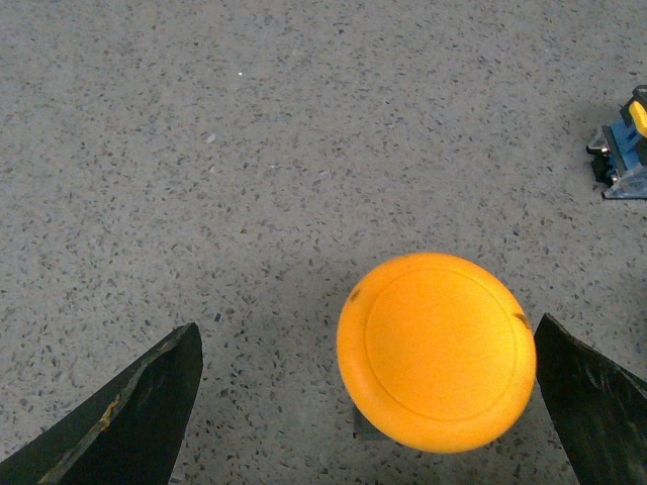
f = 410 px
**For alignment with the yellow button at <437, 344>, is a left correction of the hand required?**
No

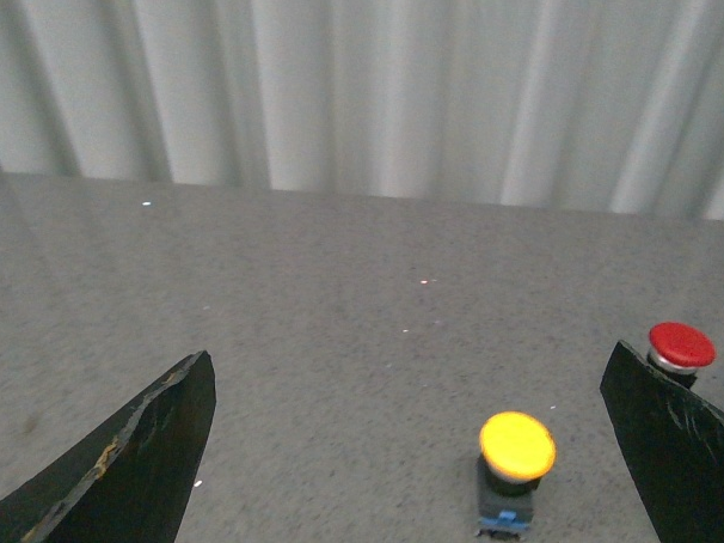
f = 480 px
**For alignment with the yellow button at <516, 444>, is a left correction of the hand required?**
No

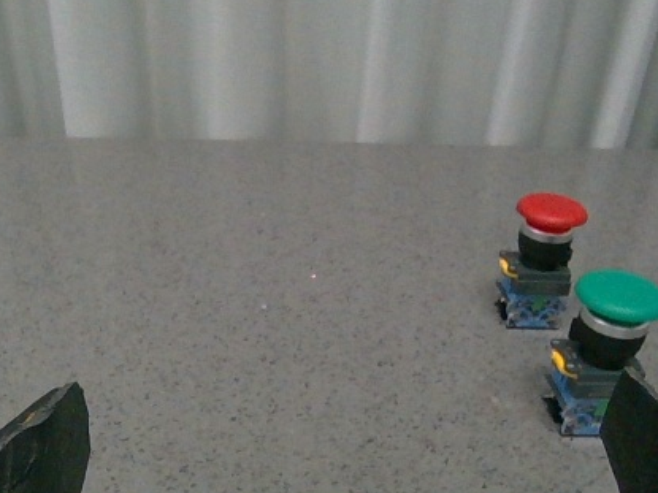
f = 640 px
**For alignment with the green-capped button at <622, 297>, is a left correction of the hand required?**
No

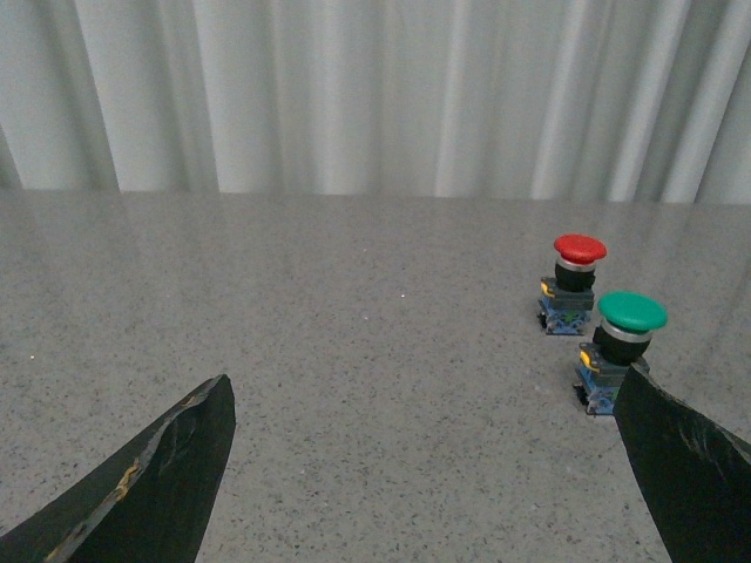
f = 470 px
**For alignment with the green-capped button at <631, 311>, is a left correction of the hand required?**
No

